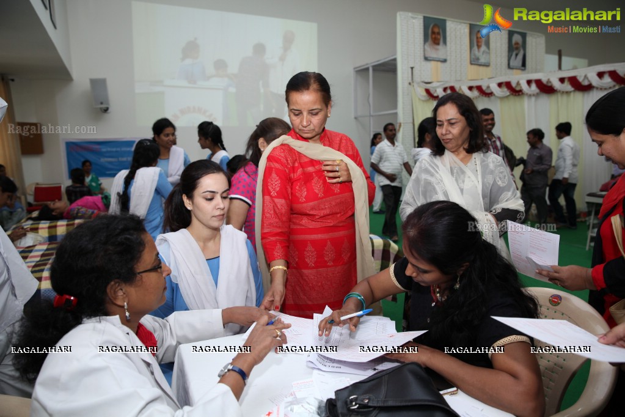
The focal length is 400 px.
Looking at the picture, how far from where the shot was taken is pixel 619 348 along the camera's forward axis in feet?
3.11

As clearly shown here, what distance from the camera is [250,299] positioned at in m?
1.88

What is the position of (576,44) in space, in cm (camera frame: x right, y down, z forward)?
(857, -533, 1306)

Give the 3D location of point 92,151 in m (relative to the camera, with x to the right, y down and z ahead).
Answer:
(-3.85, -1.00, 7.05)

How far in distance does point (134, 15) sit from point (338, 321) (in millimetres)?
7442

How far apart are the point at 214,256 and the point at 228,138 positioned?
6.45 meters

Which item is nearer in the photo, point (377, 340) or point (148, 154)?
point (377, 340)

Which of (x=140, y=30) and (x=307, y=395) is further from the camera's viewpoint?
(x=140, y=30)

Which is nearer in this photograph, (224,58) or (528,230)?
(528,230)

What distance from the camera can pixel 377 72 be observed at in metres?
9.91

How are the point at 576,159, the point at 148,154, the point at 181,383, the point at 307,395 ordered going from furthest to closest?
the point at 576,159 → the point at 148,154 → the point at 181,383 → the point at 307,395

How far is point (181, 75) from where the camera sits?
288 inches

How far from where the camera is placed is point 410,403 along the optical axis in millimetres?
848

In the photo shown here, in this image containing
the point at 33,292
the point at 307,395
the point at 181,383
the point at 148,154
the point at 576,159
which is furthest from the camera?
the point at 576,159

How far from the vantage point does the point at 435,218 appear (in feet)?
3.96

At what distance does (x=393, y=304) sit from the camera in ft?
12.1

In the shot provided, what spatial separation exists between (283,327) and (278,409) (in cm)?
28

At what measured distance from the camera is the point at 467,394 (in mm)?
1061

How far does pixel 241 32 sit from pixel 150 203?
222 inches

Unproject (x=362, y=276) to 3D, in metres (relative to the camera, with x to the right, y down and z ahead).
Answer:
(0.24, 0.33, 1.95)

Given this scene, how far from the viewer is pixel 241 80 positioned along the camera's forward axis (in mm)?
7875

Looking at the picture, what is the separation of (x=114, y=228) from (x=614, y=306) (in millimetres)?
1682

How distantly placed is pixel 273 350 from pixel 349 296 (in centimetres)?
38
